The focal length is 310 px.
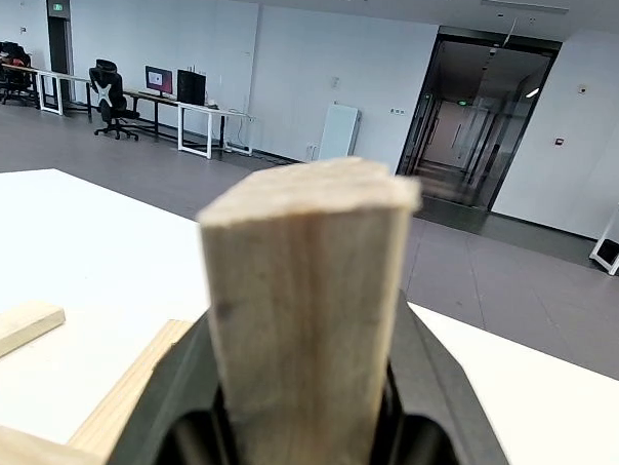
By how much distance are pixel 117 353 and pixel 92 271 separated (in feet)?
0.550

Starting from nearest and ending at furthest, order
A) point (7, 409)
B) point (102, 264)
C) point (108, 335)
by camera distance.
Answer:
point (7, 409), point (108, 335), point (102, 264)

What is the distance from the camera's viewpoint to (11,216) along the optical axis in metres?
0.505

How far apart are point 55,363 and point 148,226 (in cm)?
32.6

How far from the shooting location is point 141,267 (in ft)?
1.421

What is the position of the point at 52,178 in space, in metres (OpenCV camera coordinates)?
(-0.559, -0.117, 0.692)

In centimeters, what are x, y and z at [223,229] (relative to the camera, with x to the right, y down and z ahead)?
(-1.3, 0.0, 4.8)

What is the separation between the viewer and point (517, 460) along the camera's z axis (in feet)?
0.837

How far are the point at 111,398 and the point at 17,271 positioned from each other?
280 millimetres

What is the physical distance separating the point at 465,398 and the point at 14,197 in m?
0.765

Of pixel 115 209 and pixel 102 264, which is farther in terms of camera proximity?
pixel 115 209

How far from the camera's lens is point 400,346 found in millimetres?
63

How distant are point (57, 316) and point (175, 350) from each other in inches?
13.05

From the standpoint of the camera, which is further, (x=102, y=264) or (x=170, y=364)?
(x=102, y=264)

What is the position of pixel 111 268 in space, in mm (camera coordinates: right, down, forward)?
(-267, 49, 420)

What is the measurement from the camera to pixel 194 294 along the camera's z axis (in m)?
0.399

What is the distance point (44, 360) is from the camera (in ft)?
0.865

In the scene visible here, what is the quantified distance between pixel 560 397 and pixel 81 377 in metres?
0.481

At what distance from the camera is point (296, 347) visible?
53 millimetres

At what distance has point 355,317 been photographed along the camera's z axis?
0.170 ft

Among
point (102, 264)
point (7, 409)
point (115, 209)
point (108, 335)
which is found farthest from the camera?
point (115, 209)

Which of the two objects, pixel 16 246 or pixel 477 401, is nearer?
pixel 477 401

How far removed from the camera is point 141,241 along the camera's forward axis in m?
0.501
